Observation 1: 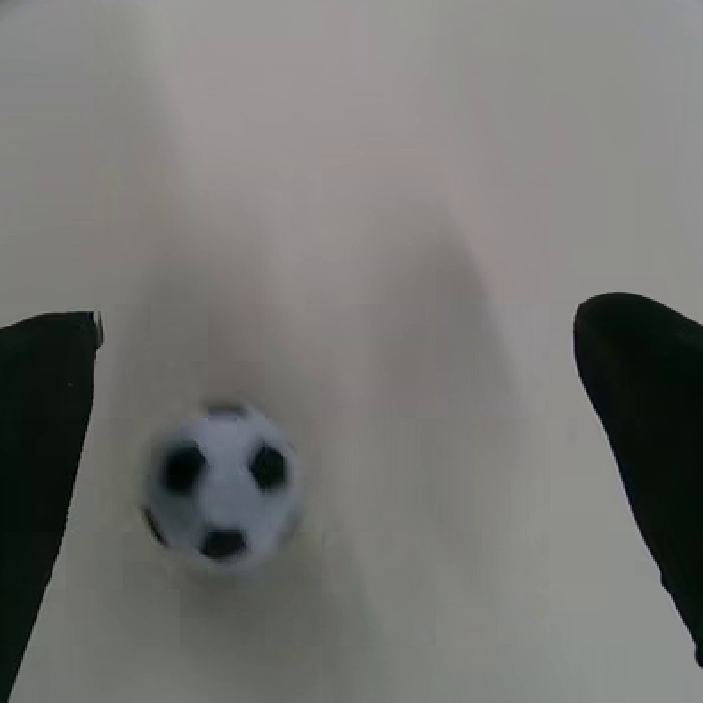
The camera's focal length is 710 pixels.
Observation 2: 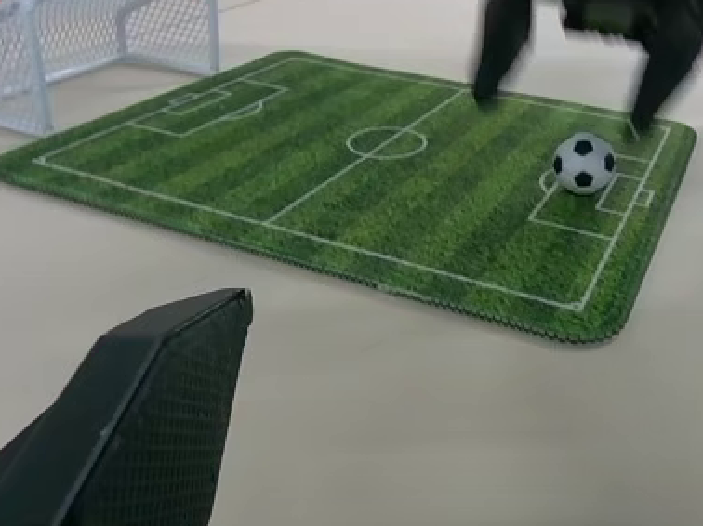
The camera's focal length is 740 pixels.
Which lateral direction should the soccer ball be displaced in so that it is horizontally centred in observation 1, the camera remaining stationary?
right
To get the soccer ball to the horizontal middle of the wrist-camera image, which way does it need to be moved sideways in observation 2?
left
